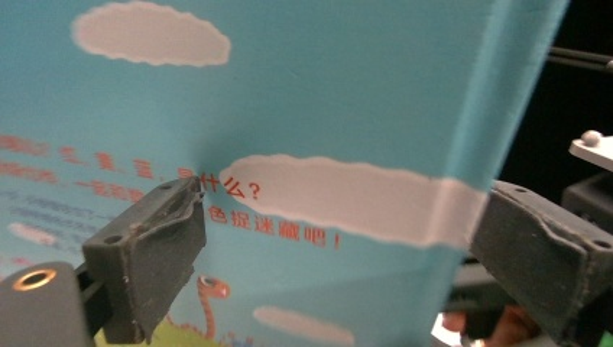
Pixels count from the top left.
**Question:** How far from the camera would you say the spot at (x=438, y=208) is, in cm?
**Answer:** 10.5 cm or so.

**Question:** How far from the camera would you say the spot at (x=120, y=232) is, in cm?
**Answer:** 6.6 cm or so.

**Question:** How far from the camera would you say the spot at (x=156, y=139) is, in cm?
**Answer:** 11.9 cm or so.

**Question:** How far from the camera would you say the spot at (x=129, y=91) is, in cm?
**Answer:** 11.9 cm or so.

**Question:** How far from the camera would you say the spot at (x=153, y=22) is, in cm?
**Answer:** 10.6 cm or so.

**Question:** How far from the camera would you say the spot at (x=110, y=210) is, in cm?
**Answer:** 13.8 cm or so.

